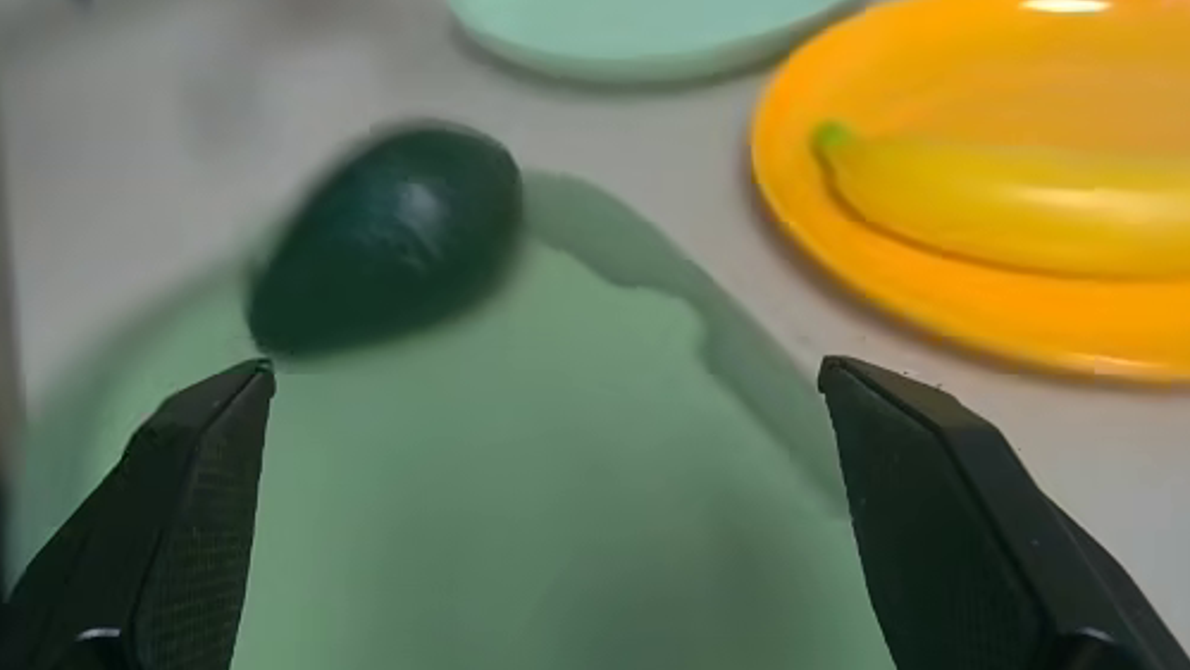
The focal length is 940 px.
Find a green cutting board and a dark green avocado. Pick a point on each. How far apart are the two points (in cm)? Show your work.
Green cutting board: at (556, 549), depth ~ 22.9 cm
Dark green avocado: at (406, 234), depth ~ 27.7 cm
Offset in the image plane ~ 9.1 cm
Depth offset = 27.7 - 22.9 = 4.8 cm
Distance = sqrt(offset in the image plane**2 + depth offset**2) = sqrt(9.1**2 + 4.8**2) = 10.3 cm
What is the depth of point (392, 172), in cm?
27.5
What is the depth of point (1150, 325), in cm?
23.1
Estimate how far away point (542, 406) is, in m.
0.262
